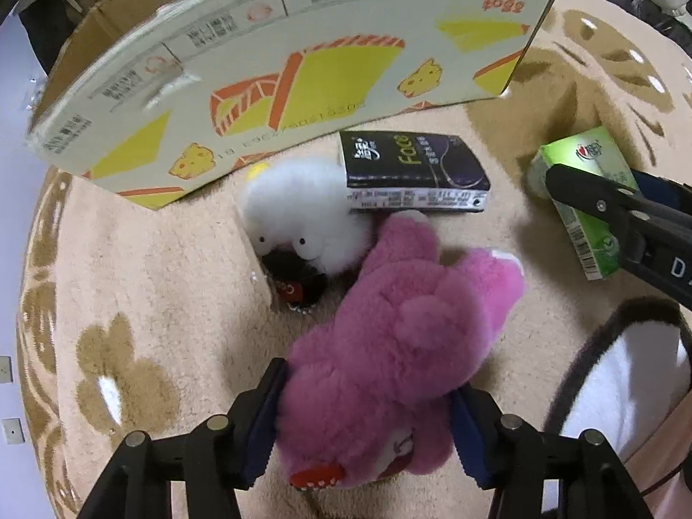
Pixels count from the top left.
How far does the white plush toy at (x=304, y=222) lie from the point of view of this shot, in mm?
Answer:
about 111 mm
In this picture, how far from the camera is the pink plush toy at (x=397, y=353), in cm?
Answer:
about 8 cm
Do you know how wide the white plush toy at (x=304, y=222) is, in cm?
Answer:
about 4 cm
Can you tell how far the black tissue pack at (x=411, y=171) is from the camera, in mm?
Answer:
about 115 mm
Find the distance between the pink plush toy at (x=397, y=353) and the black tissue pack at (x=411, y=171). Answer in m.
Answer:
about 0.07 m
